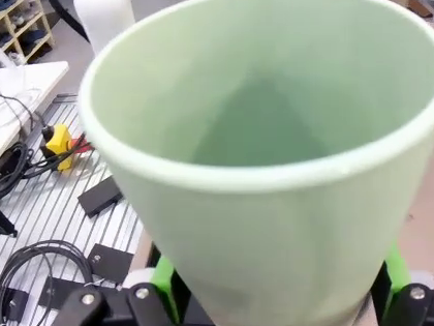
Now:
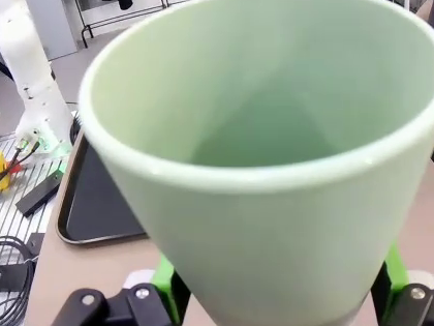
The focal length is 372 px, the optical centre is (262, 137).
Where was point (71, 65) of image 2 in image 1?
[151, 4]
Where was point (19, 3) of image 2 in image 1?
out of view
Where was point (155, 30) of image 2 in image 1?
moved
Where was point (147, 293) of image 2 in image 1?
on the gripper
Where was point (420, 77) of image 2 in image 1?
on the gripper
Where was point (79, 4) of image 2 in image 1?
out of view
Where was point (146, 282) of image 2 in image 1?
on the gripper
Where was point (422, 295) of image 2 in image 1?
on the gripper
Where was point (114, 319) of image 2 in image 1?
on the gripper
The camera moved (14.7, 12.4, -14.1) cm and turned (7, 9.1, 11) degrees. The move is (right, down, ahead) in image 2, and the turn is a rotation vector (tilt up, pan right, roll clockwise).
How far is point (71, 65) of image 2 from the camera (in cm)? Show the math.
Match in image 1: (151, 4)
Lens distortion: too large to triangulate
Depth by eye ≈ 354.1 cm
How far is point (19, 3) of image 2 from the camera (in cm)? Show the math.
Match in image 1: out of view, so can't triangulate
Depth by eye ≈ 72.3 cm
